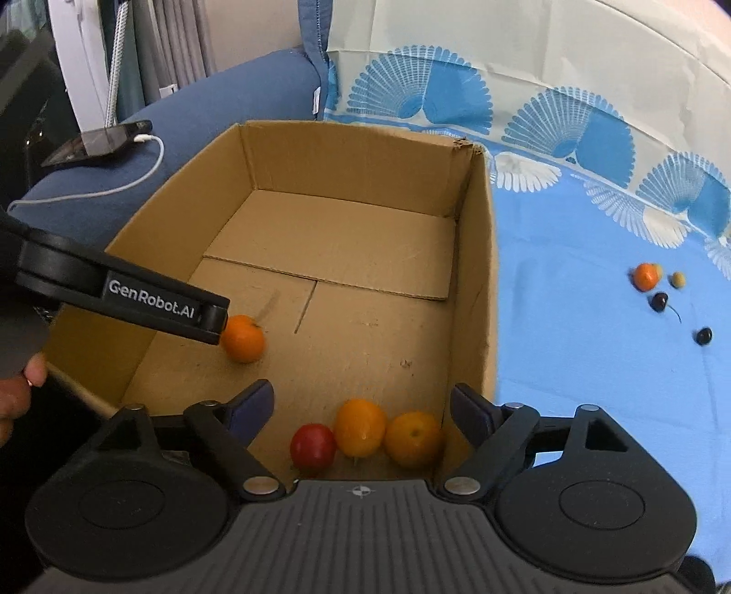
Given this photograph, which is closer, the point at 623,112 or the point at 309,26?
the point at 623,112

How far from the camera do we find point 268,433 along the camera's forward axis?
0.785 ft

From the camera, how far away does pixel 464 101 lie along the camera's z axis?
0.518 meters

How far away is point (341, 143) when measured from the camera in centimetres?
35.1

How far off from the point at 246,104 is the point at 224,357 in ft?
1.169

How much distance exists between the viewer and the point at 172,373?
0.263m

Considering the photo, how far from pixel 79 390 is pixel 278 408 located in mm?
150

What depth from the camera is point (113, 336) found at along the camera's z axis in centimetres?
23.1

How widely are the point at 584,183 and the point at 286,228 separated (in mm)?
518

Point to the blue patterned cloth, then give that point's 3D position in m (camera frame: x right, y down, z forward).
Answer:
[594,365], at (0.242, 0.062, 0.294)

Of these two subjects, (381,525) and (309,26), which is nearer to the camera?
(381,525)

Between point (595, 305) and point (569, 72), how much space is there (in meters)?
0.422

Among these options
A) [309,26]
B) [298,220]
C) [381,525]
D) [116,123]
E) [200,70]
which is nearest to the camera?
[381,525]

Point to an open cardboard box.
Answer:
(475, 256)

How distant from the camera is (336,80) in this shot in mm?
555

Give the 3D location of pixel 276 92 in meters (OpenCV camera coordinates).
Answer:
(-0.137, -0.339, 0.457)

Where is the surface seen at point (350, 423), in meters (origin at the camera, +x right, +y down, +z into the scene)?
(-0.008, 0.076, 0.213)

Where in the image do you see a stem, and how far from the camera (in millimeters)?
(267, 307), 314 millimeters

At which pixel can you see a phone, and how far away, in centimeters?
(100, 138), 26.9 centimeters

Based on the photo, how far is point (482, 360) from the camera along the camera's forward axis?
168 millimetres

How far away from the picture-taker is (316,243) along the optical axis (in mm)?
364
